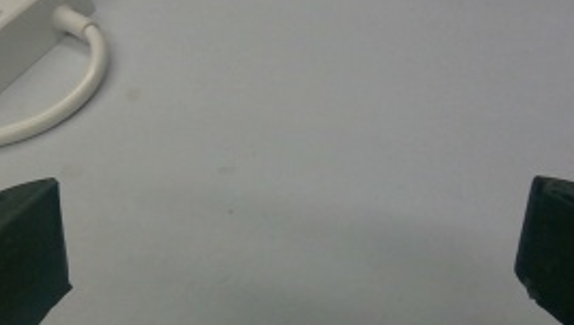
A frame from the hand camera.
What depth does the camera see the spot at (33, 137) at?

17.5 centimetres

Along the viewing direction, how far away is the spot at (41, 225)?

7.4 centimetres

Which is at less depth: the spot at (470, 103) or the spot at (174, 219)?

The spot at (174, 219)

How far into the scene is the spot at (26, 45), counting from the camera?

19.5 centimetres

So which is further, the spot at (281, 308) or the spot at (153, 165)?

The spot at (153, 165)

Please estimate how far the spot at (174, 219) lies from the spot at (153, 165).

2.5 centimetres

